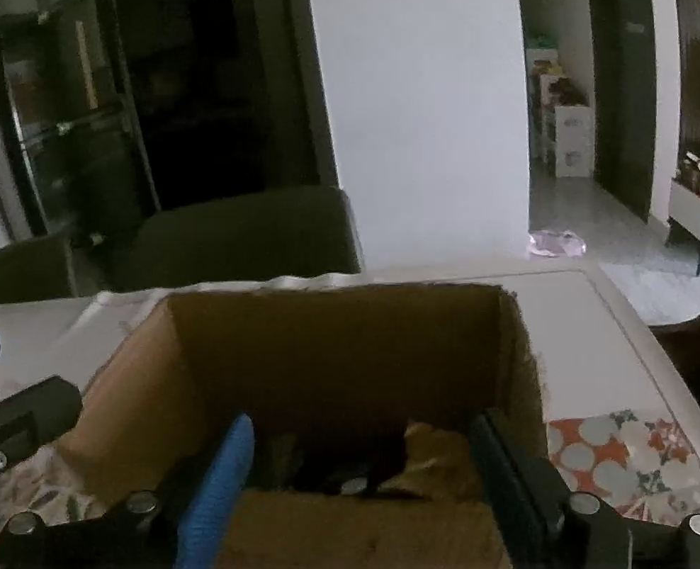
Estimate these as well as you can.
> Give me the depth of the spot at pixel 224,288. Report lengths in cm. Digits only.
62
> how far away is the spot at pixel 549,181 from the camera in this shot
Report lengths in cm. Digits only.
306
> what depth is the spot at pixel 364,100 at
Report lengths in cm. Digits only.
119
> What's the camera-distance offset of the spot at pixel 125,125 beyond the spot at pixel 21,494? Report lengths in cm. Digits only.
108
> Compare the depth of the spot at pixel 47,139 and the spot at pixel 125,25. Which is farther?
spot at pixel 47,139
